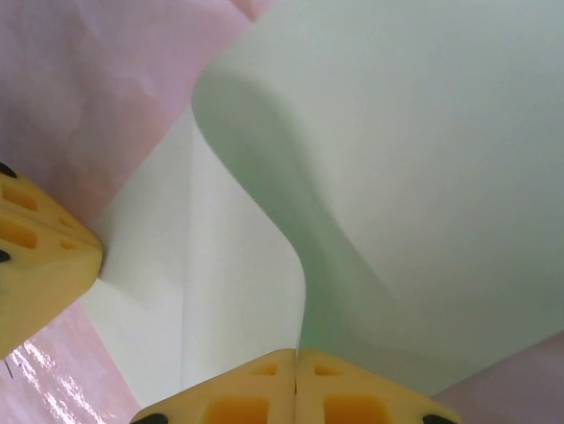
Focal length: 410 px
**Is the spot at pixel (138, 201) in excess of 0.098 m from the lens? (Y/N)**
Y

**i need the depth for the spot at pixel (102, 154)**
roughly 0.129 m

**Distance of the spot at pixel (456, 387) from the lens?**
roughly 0.090 m

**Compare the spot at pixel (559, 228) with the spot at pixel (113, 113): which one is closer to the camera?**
the spot at pixel (559, 228)

